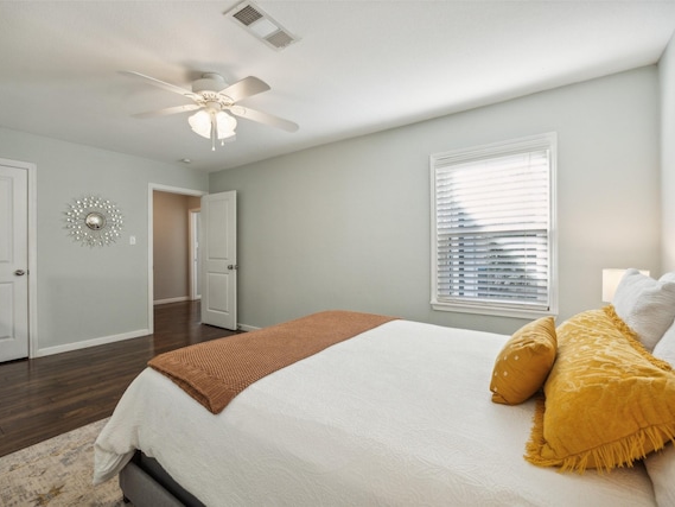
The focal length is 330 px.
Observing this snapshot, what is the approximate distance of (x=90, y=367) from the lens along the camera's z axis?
3327 mm

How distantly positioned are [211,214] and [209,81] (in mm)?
3142

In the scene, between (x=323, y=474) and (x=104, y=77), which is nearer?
(x=323, y=474)

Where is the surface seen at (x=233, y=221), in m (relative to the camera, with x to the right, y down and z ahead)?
(-1.56, -0.47, 4.89)

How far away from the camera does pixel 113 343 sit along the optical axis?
416cm

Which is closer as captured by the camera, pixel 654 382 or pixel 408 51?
pixel 654 382

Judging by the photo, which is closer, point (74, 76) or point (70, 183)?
point (74, 76)

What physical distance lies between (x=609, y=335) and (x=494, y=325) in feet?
6.24

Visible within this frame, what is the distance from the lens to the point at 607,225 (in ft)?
8.22

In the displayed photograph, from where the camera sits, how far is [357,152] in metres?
3.78

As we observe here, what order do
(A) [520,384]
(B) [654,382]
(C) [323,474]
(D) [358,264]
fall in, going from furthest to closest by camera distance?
(D) [358,264]
(A) [520,384]
(C) [323,474]
(B) [654,382]

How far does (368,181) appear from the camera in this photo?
12.1 ft

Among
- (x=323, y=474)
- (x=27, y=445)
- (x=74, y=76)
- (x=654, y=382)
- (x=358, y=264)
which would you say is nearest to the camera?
(x=654, y=382)

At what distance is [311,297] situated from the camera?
4195 mm

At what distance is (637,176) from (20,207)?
574cm

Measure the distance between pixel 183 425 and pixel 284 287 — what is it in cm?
322

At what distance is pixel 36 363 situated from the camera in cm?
343

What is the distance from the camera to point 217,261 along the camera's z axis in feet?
16.8

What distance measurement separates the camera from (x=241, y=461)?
1.07 metres

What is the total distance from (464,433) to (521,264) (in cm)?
226

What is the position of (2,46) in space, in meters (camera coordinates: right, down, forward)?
(-2.09, -1.29, 2.03)

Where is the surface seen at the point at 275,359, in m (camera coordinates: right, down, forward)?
(-0.30, 0.51, 1.57)

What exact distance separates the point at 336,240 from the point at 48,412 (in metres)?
2.95
